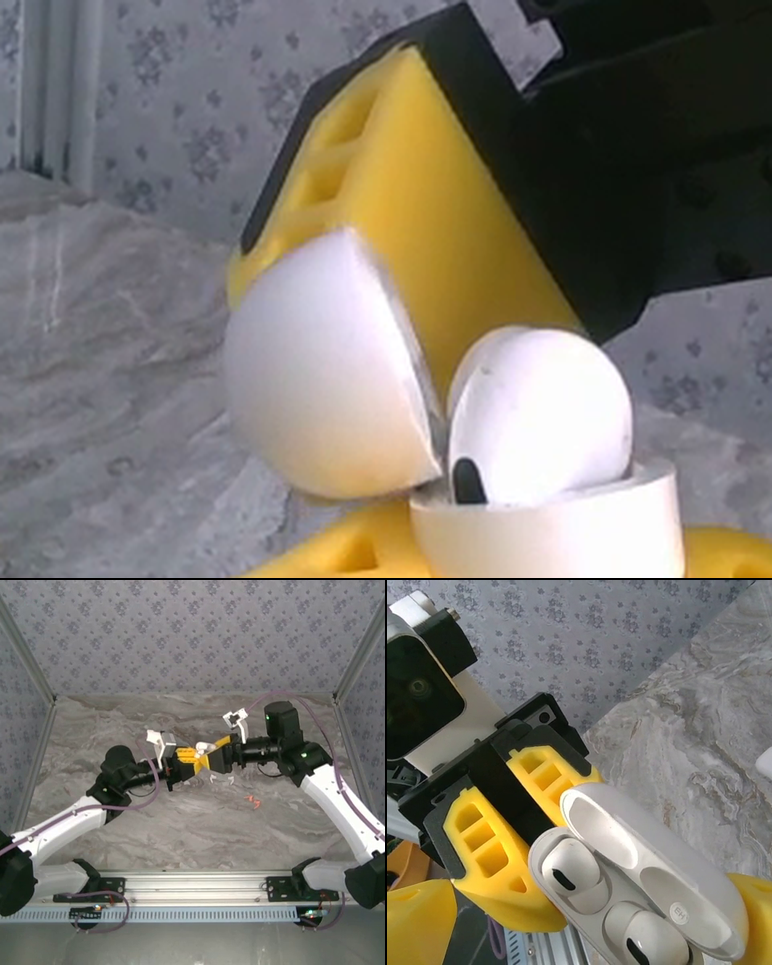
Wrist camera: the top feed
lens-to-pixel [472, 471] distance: 8 cm
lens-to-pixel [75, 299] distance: 69 cm
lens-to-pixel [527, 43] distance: 70 cm
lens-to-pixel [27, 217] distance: 78 cm
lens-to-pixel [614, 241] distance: 18 cm
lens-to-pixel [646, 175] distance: 17 cm
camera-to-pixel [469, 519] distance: 8 cm
